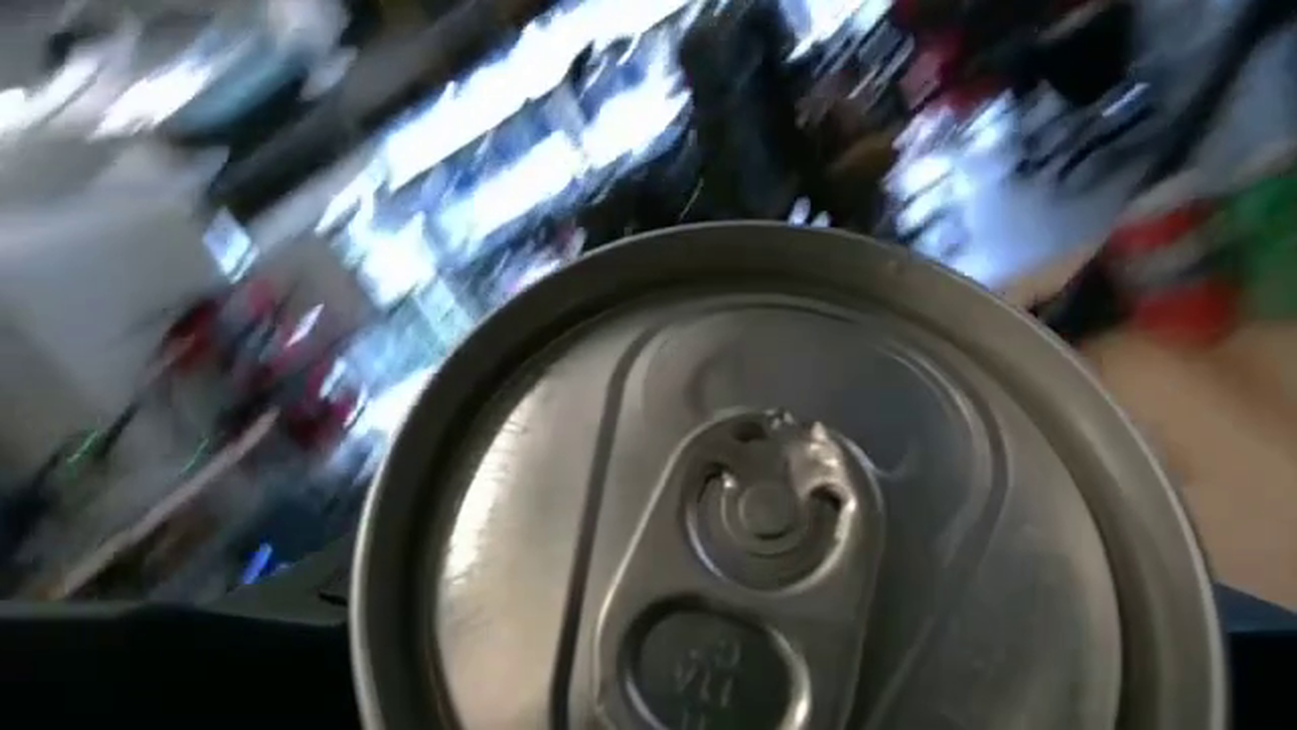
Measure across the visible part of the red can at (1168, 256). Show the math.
True span ~ 13.0 cm
Edges: (1150, 190), (1192, 343)
Apparent span = sqrt((1192 - 1150)**2 + (343 - 190)**2) = 159 px
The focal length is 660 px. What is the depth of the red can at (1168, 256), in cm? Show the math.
Depth = focal length * true span / apparent span = 660 * 13.0 / 159 = 54.0 cm
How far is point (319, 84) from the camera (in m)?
3.427
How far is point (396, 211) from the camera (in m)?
3.681
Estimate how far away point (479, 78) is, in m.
3.499
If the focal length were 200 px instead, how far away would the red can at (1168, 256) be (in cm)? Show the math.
Depth = focal length * true span / apparent span = 200 * 13.0 / 159 = 16.4 cm
